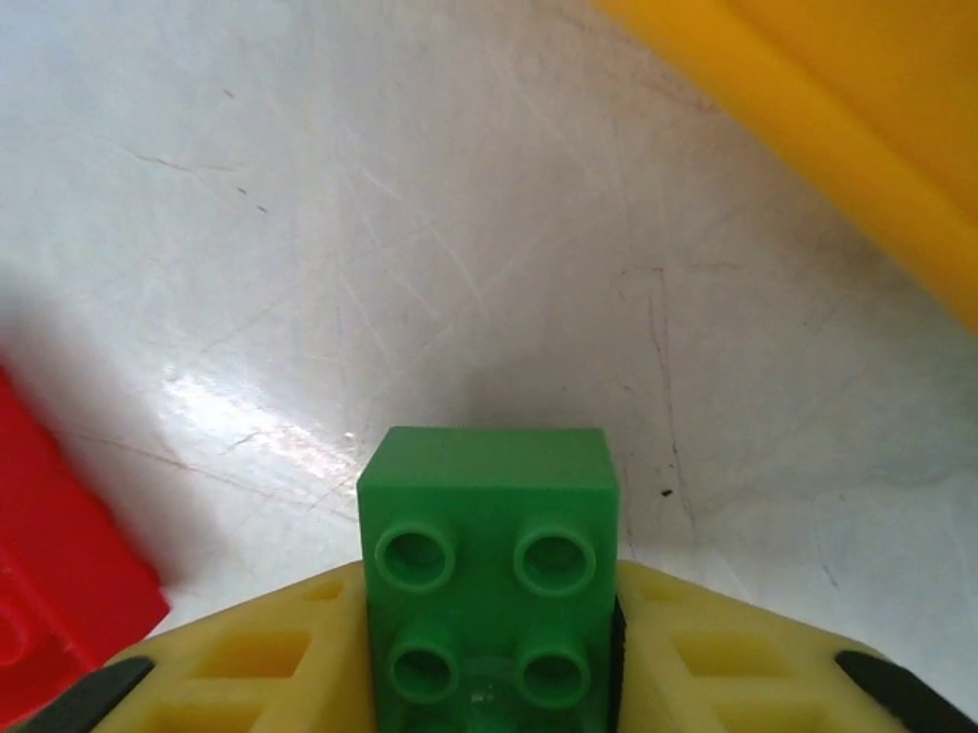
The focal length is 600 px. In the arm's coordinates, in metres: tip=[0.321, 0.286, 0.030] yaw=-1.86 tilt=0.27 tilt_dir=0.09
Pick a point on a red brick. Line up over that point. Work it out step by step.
Red brick: pixel (60, 550)
Spot straight below the gripper: (491, 594)
Error right in the picture: about -0.074 m
Error up in the picture: about 0.003 m
Picture right, in the arm's axes = (cos(yaw), sin(yaw)) = (cos(-1.86), sin(-1.86)) = (-0.285, -0.958)
Picture up, in the arm's axes = (-sin(yaw), cos(yaw)) = (0.958, -0.285)
Move = error right * picture right + error up * picture up = -0.074 * (-0.285, -0.958) + 0.003 * (0.958, -0.285) = (0.024, 0.070) m
Target = tip + move = (0.321, 0.286) + (0.024, 0.070) = (0.345, 0.356) m
Distance to move = sqrt(0.024^2 + 0.070^2) = 0.074 m
Lined up already (within 0.02 m)? 0.074 >= 0.02, so no
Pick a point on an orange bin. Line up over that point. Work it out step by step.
Orange bin: pixel (824, 139)
Spot straight below the gripper: (491, 594)
Error right in the picture: about 0.035 m
Error up in the picture: about 0.062 m
Picture right, in the arm's axes = (cos(yaw), sin(yaw)) = (cos(-1.86), sin(-1.86)) = (-0.285, -0.958)
Picture up, in the arm's axes = (-sin(yaw), cos(yaw)) = (0.958, -0.285)
Move = error right * picture right + error up * picture up = 0.035 * (-0.285, -0.958) + 0.062 * (0.958, -0.285) = (0.049, -0.051) m
Target = tip + move = (0.321, 0.286) + (0.049, -0.051) = (0.370, 0.235) m
Distance to move = sqrt(0.049^2 + (-0.051)^2) = 0.071 m
Lined up already (within 0.02 m)? 0.071 >= 0.02, so no
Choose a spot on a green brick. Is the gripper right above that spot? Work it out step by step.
Green brick: pixel (489, 535)
Spot straight below the gripper: (491, 594)
Error right in the picture: about 0.003 m
Error up in the picture: about 0.020 m
Picture right, in the arm's axes = (cos(yaw), sin(yaw)) = (cos(-1.86), sin(-1.86)) = (-0.285, -0.958)
Picture up, in the arm's axes = (-sin(yaw), cos(yaw)) = (0.958, -0.285)
Move = error right * picture right + error up * picture up = 0.003 * (-0.285, -0.958) + 0.020 * (0.958, -0.285) = (0.018, -0.009) m
Target = tip + move = (0.321, 0.286) + (0.018, -0.009) = (0.339, 0.277) m
Distance to move = sqrt(0.018^2 + (-0.009)^2) = 0.02012 m
Lined up (within 0.02 m)? 0.02012 >= 0.02, so no
